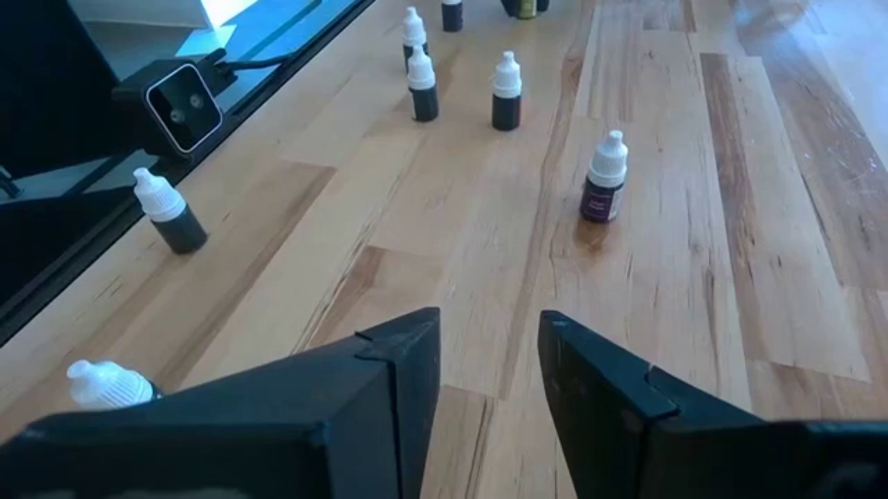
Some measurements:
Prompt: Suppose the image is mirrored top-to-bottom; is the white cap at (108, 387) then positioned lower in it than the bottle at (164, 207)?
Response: No

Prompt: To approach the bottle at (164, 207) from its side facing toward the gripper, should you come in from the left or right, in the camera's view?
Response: Right

